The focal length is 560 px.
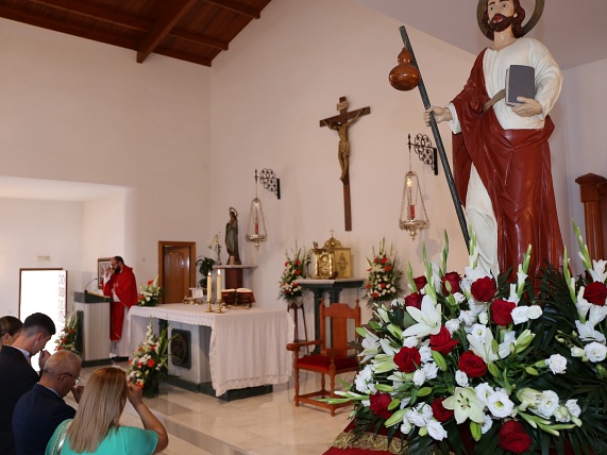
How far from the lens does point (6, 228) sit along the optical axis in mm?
11345

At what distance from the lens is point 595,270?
180 cm

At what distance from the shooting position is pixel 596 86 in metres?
4.01

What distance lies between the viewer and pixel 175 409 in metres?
6.03

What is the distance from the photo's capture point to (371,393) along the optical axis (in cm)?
171

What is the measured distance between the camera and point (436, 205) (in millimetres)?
7025

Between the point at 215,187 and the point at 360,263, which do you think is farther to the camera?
the point at 215,187

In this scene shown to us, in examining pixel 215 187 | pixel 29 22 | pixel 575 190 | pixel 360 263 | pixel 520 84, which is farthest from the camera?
pixel 215 187

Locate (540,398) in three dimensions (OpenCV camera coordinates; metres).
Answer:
(0.61, 0.44, 1.42)

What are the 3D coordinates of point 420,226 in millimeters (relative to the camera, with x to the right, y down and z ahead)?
(1434, -7, 6770)

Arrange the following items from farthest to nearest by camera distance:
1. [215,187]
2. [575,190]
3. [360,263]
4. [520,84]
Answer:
[215,187] → [360,263] → [575,190] → [520,84]

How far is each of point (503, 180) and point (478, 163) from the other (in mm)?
133

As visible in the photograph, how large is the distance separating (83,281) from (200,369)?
633 cm

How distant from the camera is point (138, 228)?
10.5 m

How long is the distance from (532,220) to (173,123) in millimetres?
9749

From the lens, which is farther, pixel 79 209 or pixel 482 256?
pixel 79 209

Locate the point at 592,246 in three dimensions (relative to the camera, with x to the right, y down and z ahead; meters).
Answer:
(2.11, 0.14, 3.98)

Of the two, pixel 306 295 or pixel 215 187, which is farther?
pixel 215 187

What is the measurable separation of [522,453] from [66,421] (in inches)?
75.8

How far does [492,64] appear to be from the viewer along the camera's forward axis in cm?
235

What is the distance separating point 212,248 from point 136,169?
2.06 meters

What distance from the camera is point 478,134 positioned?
2.35 m

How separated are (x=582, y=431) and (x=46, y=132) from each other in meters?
9.87
